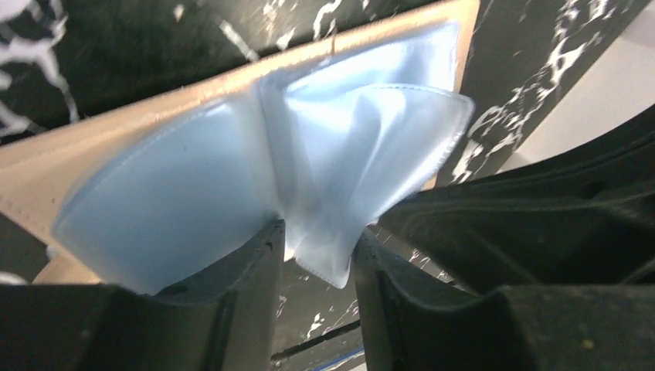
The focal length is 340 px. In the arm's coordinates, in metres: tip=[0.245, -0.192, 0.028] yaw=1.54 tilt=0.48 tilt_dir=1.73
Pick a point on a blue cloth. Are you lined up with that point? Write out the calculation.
Blue cloth: at (348, 139)
Where the gripper would land: (316, 228)
Offset right in the picture ≈ 0.014 m
Offset up in the picture ≈ 0.044 m
Picture right, in the arm's axes = (cos(yaw), sin(yaw)) = (cos(1.54), sin(1.54)) = (0.031, 1.000)
Picture up, in the arm's axes = (-sin(yaw), cos(yaw)) = (-1.000, 0.031)
Move = offset right × picture right + offset up × picture up = 0.014 × (0.031, 1.000) + 0.044 × (-1.000, 0.031) = (-0.044, 0.015) m
Target = tip + move = (0.245, -0.192) + (-0.044, 0.015) = (0.201, -0.177) m
Length of the move = √((-0.044)² + 0.015²) = 0.046 m
Lined up (within 0.02 m)? 0.046 ≥ 0.02, so no
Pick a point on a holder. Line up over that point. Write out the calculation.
Holder: at (78, 150)
Where the gripper would land: (316, 228)
Offset right in the picture ≈ -0.067 m
Offset up in the picture ≈ 0.063 m
Picture right, in the arm's axes = (cos(yaw), sin(yaw)) = (cos(1.54), sin(1.54)) = (0.031, 1.000)
Picture up, in the arm's axes = (-sin(yaw), cos(yaw)) = (-1.000, 0.031)
Move = offset right × picture right + offset up × picture up = -0.067 × (0.031, 1.000) + 0.063 × (-1.000, 0.031) = (-0.065, -0.065) m
Target = tip + move = (0.245, -0.192) + (-0.065, -0.065) = (0.180, -0.257) m
Length of the move = √((-0.065)² + (-0.065)²) = 0.092 m
Lined up to begin with (within 0.02 m)? 0.092 ≥ 0.02, so no
